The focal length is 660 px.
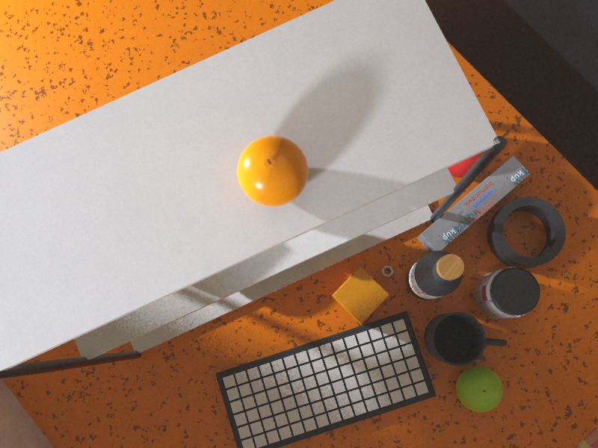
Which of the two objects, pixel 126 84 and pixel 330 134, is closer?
pixel 330 134

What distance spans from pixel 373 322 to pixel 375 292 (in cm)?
6.2

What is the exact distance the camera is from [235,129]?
0.614 meters

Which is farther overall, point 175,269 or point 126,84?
point 126,84

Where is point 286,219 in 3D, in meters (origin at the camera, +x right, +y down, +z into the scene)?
(-0.011, -0.004, 0.598)

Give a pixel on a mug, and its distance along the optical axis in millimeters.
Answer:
[457,339], 985 millimeters

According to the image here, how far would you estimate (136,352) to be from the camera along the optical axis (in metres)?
0.994

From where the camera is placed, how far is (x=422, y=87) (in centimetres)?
60.9

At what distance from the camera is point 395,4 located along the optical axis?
62.3 cm

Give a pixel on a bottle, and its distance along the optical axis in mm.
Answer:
[435, 275], 813 mm

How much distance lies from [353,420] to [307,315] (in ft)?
0.547

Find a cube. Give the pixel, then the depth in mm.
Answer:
[360,295], 949 mm

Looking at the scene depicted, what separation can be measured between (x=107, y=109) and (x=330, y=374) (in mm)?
532

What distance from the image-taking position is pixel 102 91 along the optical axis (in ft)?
3.554

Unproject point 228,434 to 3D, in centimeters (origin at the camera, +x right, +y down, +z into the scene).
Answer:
(-10.5, 31.4, 98.7)

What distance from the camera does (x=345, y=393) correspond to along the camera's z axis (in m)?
0.969

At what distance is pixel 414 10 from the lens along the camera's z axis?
62.1 centimetres

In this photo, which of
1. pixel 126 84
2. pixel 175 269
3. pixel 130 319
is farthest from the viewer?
pixel 126 84

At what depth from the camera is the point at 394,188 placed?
0.596m

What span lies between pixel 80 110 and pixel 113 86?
66 mm
